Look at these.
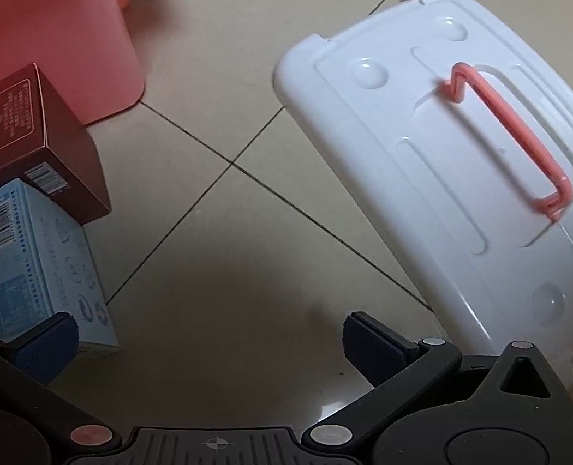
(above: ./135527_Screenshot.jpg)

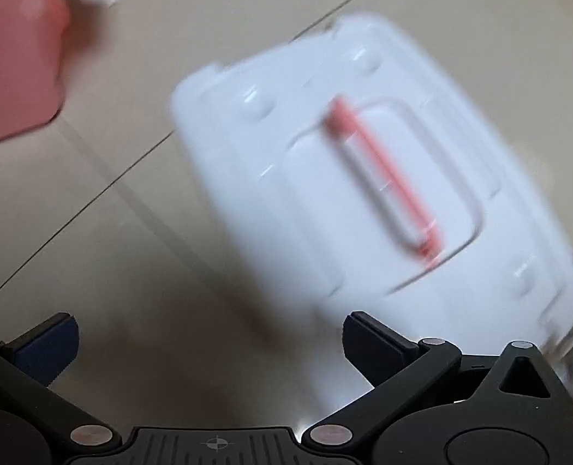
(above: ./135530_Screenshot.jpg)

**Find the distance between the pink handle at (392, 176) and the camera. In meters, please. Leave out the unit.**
0.20

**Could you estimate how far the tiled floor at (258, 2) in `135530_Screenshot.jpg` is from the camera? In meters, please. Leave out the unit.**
0.32

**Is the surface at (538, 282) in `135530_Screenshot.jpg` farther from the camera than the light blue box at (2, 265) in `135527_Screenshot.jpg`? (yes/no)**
Yes

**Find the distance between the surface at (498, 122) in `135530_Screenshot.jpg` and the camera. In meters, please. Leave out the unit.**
0.29

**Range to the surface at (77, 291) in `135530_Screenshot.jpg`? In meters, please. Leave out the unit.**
0.22

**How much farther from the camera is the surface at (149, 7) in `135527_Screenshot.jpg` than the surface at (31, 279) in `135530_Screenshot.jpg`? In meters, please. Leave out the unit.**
0.07

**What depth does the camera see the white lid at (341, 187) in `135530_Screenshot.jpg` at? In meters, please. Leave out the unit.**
0.24

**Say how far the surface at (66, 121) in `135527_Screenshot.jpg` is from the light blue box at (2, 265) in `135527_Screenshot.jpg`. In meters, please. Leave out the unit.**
0.09

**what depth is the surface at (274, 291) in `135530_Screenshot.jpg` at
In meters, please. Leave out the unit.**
0.22

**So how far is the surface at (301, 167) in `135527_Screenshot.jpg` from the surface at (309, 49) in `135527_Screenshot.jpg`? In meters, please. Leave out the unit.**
0.08

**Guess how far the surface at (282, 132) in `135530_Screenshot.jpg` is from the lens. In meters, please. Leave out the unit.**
0.25

